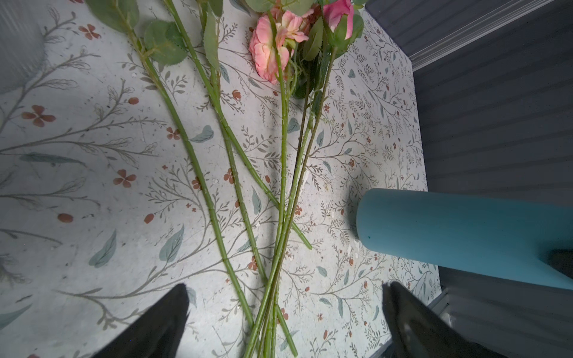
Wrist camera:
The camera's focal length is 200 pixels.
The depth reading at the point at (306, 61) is 28.5 centimetres.
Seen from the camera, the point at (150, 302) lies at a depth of 16.6 centimetres.
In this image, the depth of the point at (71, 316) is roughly 13.8 centimetres.
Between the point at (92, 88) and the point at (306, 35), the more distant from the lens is the point at (306, 35).
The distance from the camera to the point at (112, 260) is 15.4 centimetres.
